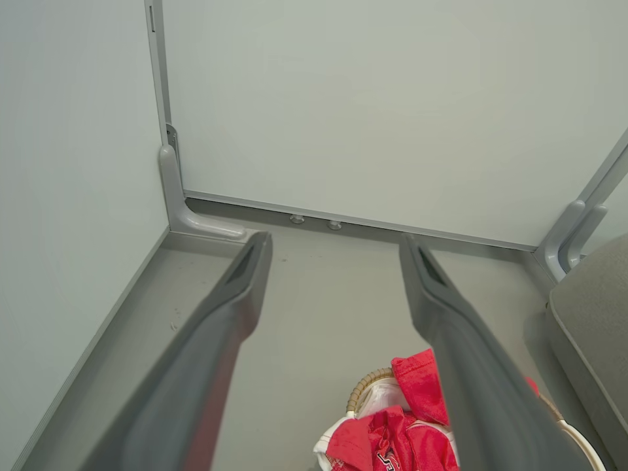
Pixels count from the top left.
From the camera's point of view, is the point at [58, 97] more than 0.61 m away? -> Nope.
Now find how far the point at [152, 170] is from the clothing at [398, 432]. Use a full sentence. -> The distance of the clothing at [398, 432] from the point at [152, 170] is about 50.0 cm.
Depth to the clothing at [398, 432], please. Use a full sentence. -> The clothing at [398, 432] sits 36.6 cm from the camera.
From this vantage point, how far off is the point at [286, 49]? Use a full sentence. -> The camera sees the point at [286, 49] at a depth of 53.1 cm.
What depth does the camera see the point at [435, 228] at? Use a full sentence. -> Seen from the camera, the point at [435, 228] lies at a depth of 76.9 cm.
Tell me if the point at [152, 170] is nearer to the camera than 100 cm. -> Yep.
